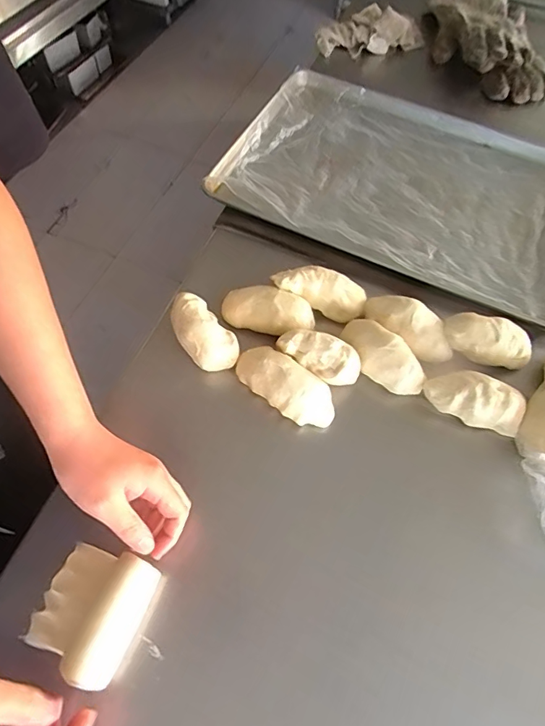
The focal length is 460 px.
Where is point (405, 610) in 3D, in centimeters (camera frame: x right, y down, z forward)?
(14.2, 26.3, 50.4)

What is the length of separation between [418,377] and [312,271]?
7.83 inches

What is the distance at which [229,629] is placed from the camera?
1.581 feet

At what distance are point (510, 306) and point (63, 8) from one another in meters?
2.210

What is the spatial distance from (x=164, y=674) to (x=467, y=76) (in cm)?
117.8

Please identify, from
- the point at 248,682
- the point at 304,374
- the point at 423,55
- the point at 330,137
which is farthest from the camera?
the point at 423,55

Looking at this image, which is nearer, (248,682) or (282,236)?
(248,682)

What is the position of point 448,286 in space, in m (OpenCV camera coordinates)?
(0.262, -0.115, 0.685)

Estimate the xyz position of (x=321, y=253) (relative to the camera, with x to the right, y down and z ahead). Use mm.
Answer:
(78, -175, 729)

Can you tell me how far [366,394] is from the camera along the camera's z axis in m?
0.621

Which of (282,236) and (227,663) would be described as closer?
(227,663)

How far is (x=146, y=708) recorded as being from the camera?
1.452 ft

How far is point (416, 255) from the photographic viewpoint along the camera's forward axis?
71.8 cm

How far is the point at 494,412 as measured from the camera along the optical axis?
55.8cm

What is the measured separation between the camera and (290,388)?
21.59 inches

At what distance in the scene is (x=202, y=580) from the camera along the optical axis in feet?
1.666

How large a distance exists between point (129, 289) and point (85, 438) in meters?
1.404

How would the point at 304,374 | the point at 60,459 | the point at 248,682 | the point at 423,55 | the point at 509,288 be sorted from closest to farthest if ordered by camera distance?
1. the point at 60,459
2. the point at 248,682
3. the point at 304,374
4. the point at 509,288
5. the point at 423,55

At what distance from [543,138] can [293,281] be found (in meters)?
0.707

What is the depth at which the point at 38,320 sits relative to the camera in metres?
0.405

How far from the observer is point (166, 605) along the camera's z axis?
48.4 centimetres

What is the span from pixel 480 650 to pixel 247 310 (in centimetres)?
46.0

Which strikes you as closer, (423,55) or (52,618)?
(52,618)
